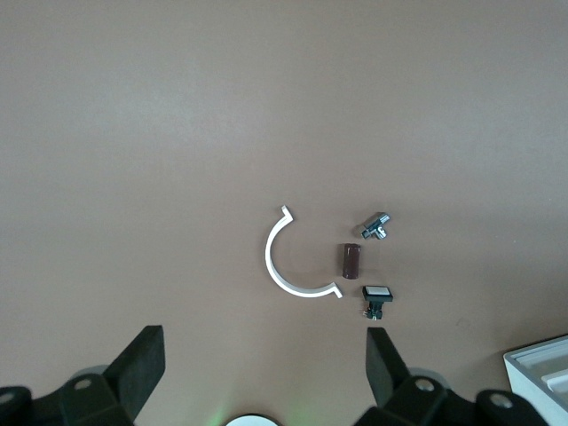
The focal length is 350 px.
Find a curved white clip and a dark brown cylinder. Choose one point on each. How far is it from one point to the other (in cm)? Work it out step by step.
Curved white clip: pixel (332, 287), depth ≈ 64.3 cm
Dark brown cylinder: pixel (351, 250), depth ≈ 62.5 cm
Gap in the image plane ≈ 7.9 cm
Depth gap = 64.3 - 62.5 = 1.8 cm
Distance = √(gap in the image plane² + depth gap²) = √(7.9² + 1.8²) = 8.1 cm
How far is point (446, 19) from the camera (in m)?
0.575
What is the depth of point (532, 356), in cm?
65.7
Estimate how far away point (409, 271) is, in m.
0.654
